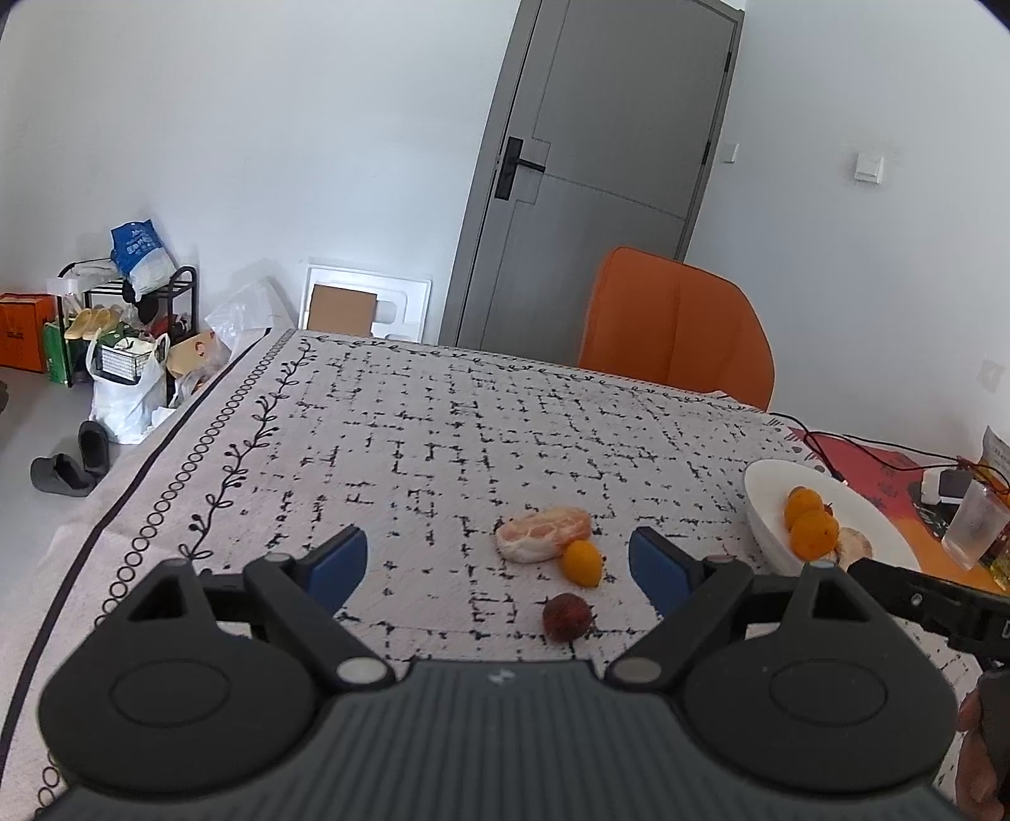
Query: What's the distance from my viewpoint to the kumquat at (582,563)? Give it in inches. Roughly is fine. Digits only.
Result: 10
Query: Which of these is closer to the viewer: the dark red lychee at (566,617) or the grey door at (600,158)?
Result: dark red lychee
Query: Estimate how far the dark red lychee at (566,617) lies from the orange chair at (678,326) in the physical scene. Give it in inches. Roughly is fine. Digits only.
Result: 31
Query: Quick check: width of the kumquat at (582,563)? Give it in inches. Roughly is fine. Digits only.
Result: 1
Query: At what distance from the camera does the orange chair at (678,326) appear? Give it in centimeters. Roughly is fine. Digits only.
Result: 88
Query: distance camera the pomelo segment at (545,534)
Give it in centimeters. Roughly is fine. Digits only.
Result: 27
